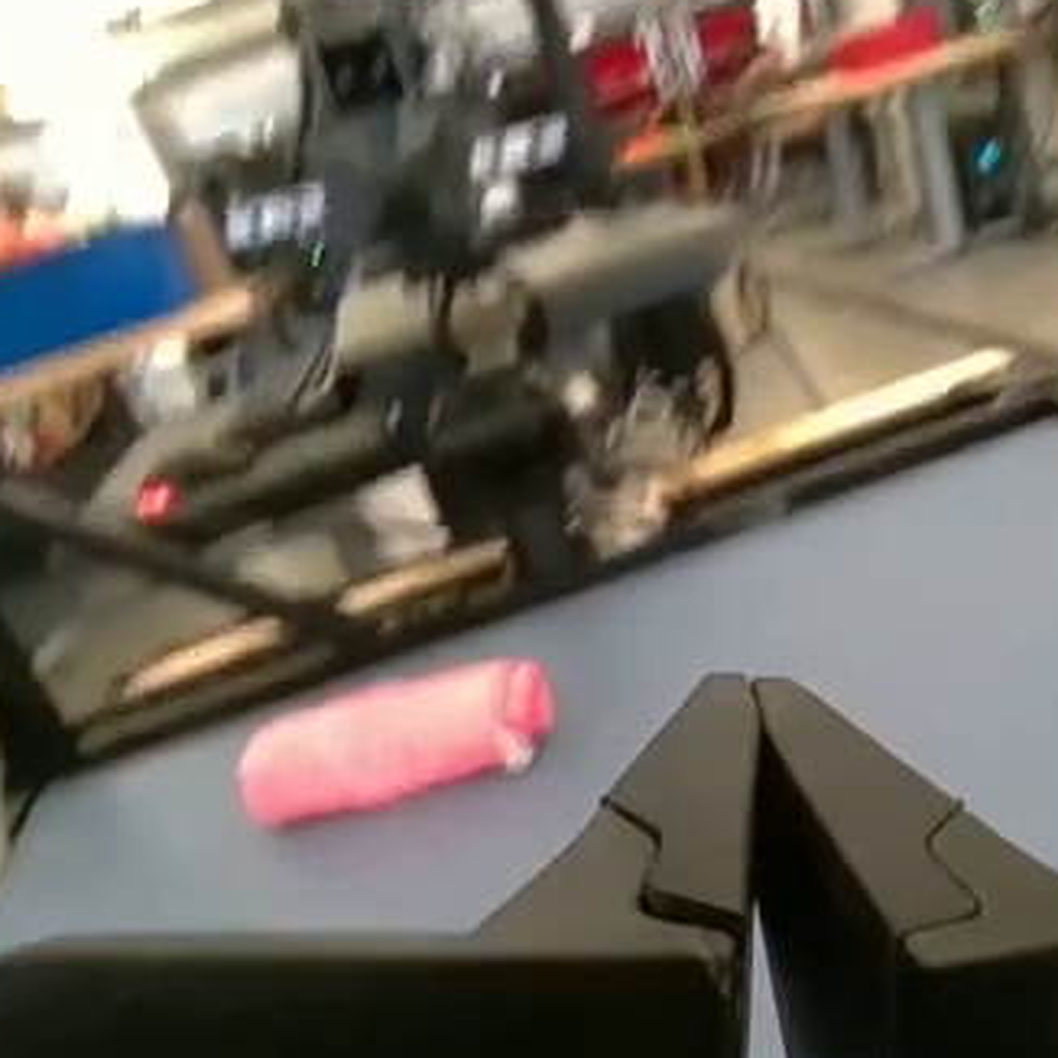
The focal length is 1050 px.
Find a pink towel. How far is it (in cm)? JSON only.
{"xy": [410, 735], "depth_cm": 54.7}
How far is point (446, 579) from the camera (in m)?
0.78
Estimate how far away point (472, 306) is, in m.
0.70
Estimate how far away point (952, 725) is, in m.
0.48
